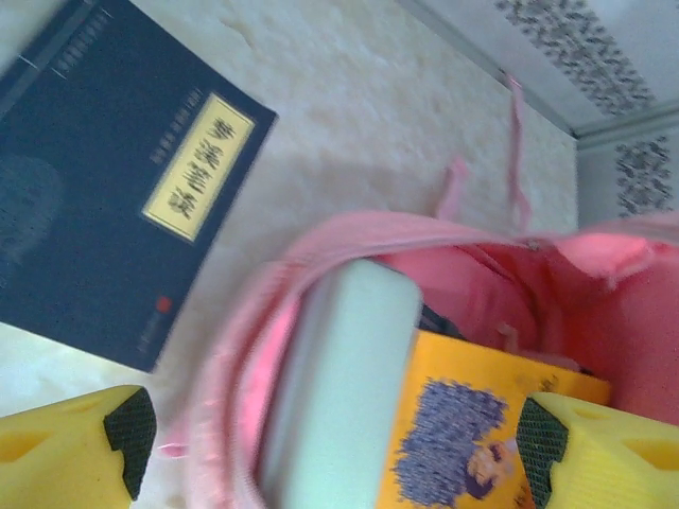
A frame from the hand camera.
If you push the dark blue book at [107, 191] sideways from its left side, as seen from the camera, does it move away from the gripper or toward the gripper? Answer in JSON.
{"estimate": "toward the gripper"}
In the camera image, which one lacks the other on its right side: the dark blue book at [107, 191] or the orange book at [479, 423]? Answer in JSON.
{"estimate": "the orange book"}
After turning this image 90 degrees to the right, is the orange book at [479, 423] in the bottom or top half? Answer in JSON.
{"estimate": "bottom"}
